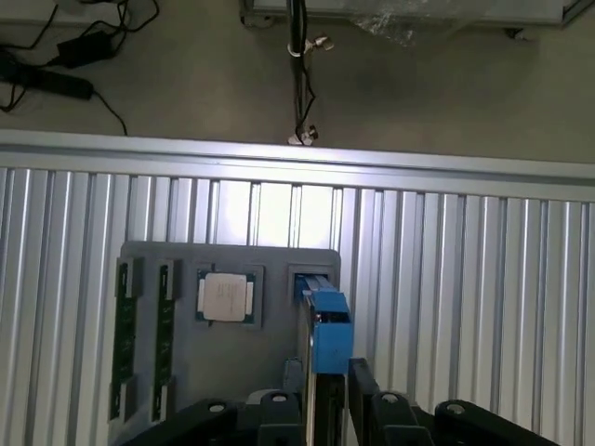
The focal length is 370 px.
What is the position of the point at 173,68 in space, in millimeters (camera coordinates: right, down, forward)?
(-414, -534, 1220)

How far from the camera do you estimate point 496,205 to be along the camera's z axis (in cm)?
35.1

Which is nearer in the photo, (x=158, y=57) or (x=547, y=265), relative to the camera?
(x=547, y=265)

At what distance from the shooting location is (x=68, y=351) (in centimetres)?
34.4

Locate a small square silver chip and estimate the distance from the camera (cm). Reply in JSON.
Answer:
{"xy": [226, 296], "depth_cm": 32.4}

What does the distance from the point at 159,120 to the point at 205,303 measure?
1.05 meters

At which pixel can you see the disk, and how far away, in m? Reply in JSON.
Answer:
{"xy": [326, 345], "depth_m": 0.182}

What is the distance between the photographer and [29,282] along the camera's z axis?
0.35 m

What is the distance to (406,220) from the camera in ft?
1.15

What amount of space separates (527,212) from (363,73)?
1.00 meters

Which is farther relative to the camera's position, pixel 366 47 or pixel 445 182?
pixel 366 47

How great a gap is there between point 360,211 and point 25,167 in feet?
1.07

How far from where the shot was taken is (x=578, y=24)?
1.25 m

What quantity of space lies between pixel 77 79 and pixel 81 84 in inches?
0.81

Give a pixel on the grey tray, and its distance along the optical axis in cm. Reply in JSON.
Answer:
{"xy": [231, 260], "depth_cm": 33.9}

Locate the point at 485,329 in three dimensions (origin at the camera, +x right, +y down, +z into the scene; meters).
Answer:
(0.179, 0.097, 0.344)

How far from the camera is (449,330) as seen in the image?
344 mm

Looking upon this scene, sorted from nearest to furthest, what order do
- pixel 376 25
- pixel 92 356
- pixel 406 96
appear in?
pixel 92 356 < pixel 376 25 < pixel 406 96

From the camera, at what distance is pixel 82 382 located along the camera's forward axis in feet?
1.12

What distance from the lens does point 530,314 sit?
34.5 centimetres
